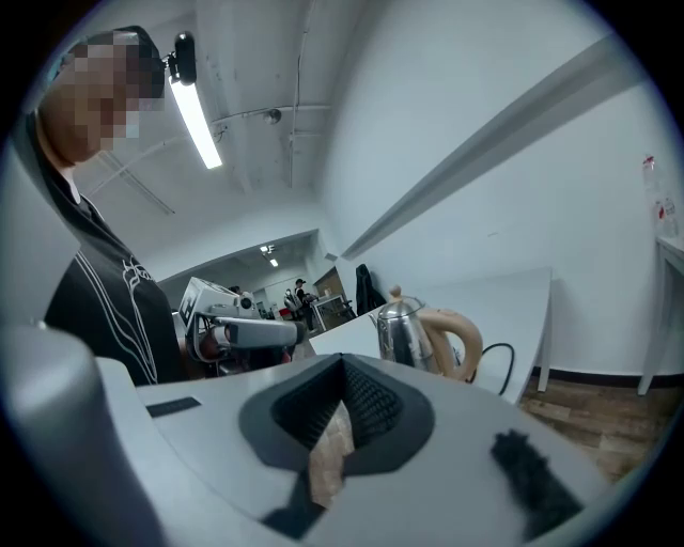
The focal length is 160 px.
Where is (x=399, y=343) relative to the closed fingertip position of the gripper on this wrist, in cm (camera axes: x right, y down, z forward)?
(9.5, 6.0, 12.8)

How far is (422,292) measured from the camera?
119.7 centimetres

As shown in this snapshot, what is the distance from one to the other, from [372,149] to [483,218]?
41.08 inches

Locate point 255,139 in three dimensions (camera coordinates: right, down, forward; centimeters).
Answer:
(-123.1, -187.4, 173.0)

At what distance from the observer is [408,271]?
1546 millimetres

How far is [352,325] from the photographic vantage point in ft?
3.307

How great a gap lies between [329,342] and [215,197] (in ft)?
11.033

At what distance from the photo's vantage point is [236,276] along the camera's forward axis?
14.929ft

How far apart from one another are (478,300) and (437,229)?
68.5 centimetres

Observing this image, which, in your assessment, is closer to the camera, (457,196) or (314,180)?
(457,196)

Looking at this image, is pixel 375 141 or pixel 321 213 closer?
pixel 375 141

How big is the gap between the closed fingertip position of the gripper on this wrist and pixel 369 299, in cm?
198.5

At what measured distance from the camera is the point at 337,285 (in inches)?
149.24

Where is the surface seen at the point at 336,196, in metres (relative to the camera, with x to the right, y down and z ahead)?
(-0.101, -1.078, 2.161)

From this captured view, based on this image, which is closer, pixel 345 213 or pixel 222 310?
pixel 222 310

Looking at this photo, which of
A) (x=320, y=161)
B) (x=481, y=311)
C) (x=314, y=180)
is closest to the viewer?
(x=481, y=311)

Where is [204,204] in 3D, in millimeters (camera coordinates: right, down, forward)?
(-2603, -1269, 2349)

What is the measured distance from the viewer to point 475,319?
0.455 metres

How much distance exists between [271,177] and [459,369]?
347.4cm

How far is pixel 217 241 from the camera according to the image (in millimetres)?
2371

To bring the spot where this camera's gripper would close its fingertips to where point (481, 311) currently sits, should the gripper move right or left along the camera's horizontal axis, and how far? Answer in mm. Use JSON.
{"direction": "right", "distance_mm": 521}

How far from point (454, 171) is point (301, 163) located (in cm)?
243.4

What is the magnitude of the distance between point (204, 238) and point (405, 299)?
3337 mm

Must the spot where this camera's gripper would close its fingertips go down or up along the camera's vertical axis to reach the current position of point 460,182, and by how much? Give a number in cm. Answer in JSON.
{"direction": "up", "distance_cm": 60.9}

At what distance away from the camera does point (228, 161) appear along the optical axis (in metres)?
1.768

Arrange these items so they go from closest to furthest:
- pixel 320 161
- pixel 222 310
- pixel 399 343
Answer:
pixel 222 310
pixel 399 343
pixel 320 161

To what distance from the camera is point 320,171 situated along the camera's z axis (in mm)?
2397
